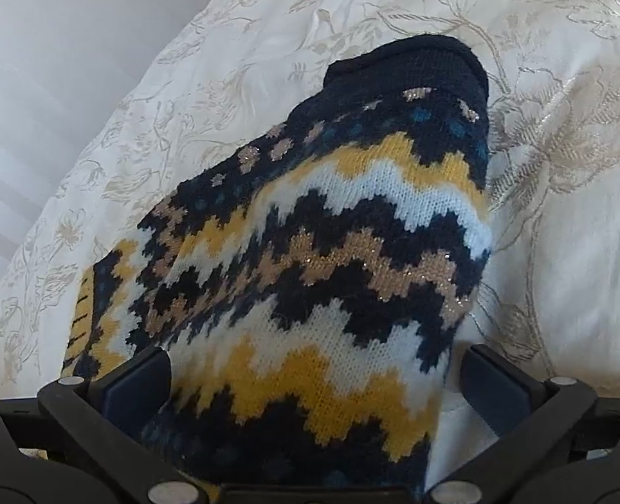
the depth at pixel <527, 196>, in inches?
5 inches

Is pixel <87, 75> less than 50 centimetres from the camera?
no

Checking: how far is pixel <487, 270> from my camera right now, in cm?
13 centimetres

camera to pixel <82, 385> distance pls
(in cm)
9 centimetres

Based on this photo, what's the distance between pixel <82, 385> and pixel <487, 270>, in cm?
11 centimetres

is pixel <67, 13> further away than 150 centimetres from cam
no

